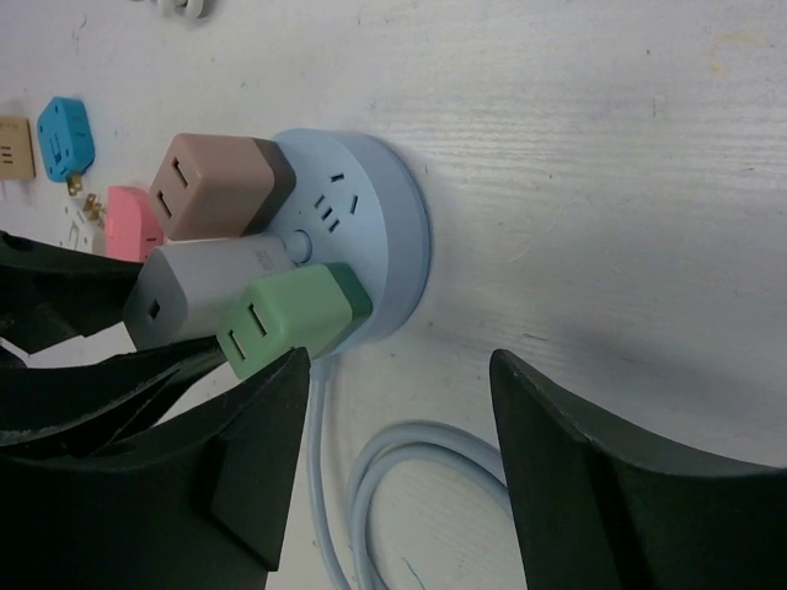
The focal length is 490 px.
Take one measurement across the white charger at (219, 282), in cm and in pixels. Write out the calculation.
Actual span ≈ 6.9 cm
Opposite edges: (126, 303), (294, 267)
Span in the image = √((294 - 126)² + (303 - 267)²) = 172 px
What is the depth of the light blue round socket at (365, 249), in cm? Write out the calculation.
Actual span ≈ 9.2 cm
Opposite edges: (298, 130), (405, 319)
Span in the image = √((405 - 298)² + (319 - 130)²) = 217 px
Distance = focal length · actual span / span in the image = 490 · 9.2 / 217 = 20.8 cm
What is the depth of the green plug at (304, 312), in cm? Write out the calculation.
Actual span ≈ 5.9 cm
Opposite edges: (217, 338), (367, 294)
Span in the image = √((367 - 217)² + (338 - 294)²) = 156 px
Distance = focal length · actual span / span in the image = 490 · 5.9 / 156 = 18.5 cm
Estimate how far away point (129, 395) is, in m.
0.161
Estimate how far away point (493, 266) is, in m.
0.191
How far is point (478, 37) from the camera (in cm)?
18.1
